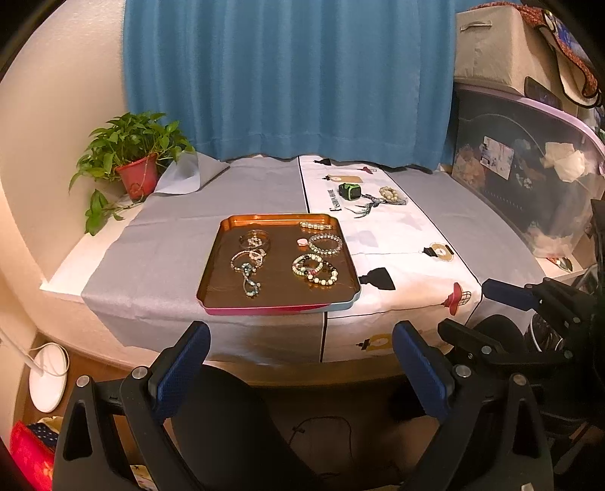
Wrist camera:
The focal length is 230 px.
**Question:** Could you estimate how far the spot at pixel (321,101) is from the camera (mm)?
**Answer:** The distance between the lens and the spot at pixel (321,101) is 704 mm.

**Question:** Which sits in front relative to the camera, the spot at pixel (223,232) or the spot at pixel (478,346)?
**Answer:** For the spot at pixel (223,232) versus the spot at pixel (478,346), closer to the camera is the spot at pixel (478,346).

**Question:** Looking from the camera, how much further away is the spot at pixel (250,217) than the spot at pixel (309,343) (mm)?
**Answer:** The front-to-back separation from the spot at pixel (309,343) back to the spot at pixel (250,217) is 114 mm.

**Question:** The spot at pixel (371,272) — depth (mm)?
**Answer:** The camera sees the spot at pixel (371,272) at a depth of 392 mm.

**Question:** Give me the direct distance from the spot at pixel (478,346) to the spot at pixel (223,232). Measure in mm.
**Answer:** The real-world distance between the spot at pixel (478,346) and the spot at pixel (223,232) is approximately 476 mm.

